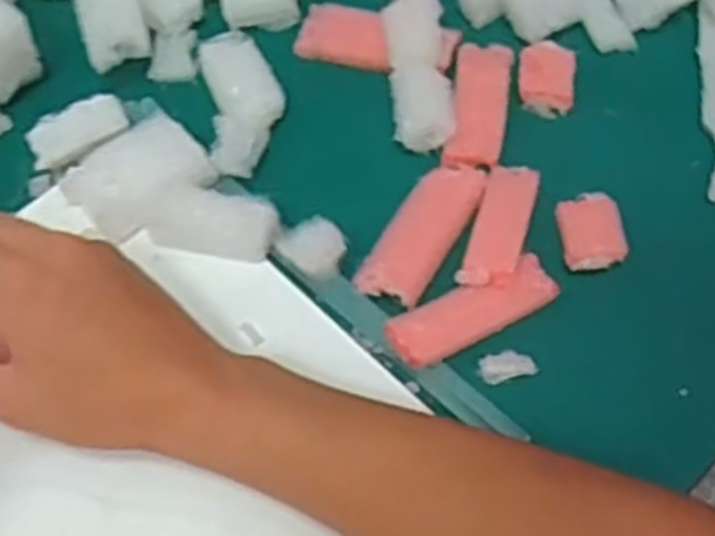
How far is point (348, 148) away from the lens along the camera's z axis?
1.623ft

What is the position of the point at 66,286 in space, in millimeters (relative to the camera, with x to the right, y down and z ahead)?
(-110, 7, 393)

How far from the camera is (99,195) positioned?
0.472 meters

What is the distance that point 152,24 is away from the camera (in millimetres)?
537

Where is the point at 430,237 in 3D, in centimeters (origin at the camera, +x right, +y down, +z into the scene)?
(3.5, -1.4, 45.9)

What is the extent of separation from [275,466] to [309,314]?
0.089m

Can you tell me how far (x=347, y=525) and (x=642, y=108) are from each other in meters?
0.259

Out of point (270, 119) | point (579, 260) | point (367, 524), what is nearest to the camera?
point (367, 524)

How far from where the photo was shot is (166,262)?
0.475 m

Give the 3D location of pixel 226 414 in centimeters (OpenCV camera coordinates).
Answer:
(-5.0, 5.7, 38.7)

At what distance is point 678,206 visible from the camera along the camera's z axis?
464mm

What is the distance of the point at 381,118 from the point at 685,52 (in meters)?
0.163

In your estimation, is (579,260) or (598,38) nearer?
(579,260)

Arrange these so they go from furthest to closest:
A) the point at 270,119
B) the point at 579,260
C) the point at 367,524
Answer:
1. the point at 270,119
2. the point at 579,260
3. the point at 367,524

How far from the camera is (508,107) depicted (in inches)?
19.42

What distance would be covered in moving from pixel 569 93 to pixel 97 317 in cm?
25.4

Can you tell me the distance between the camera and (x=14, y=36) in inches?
19.68

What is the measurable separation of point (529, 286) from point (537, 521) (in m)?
0.125

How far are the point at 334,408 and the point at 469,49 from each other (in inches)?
8.64

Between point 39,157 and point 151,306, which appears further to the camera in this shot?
point 39,157

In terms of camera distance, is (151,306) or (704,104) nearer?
(151,306)

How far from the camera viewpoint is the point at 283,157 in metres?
0.495

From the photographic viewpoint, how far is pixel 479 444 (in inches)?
14.44
